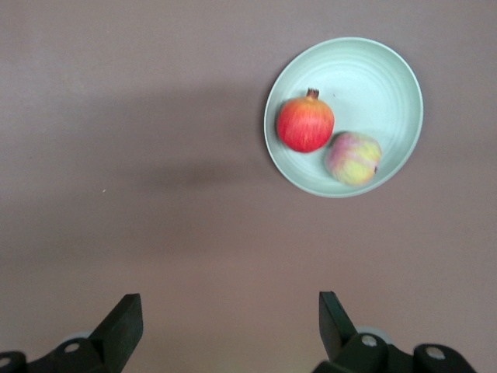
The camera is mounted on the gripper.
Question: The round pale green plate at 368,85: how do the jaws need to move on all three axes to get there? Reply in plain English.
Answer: About 7.2 inches right, 6.9 inches up and 11.1 inches forward.

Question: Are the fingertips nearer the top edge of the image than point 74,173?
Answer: No.

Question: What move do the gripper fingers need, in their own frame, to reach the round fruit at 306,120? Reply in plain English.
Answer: 3.3 inches right, 4.7 inches up and 9.3 inches forward to reach the round fruit at 306,120.

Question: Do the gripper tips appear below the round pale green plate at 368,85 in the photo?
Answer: Yes.

